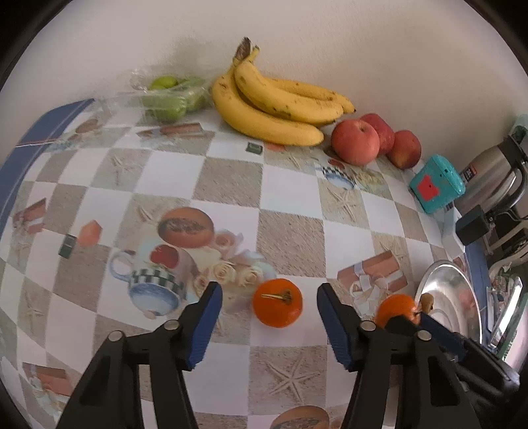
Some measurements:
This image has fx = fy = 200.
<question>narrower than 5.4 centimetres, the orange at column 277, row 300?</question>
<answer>yes</answer>
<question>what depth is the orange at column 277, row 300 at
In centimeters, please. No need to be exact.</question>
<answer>13 centimetres</answer>
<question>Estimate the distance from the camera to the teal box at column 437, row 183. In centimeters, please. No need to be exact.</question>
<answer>24 centimetres</answer>
